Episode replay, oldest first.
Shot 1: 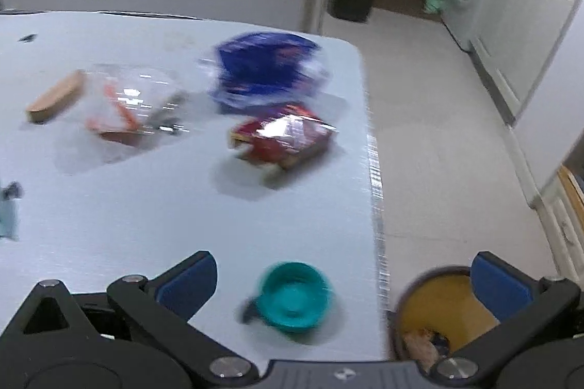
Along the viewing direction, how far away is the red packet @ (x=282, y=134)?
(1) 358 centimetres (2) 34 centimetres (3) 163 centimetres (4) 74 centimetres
(2)
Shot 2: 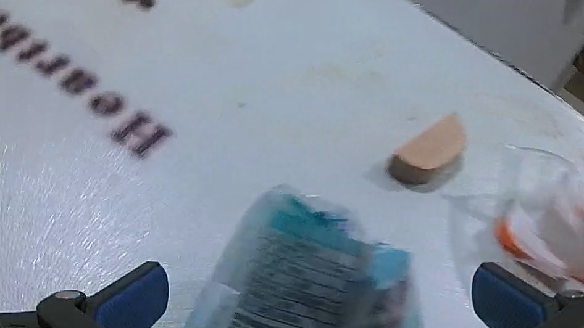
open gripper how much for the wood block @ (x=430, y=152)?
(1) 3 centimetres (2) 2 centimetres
(1)
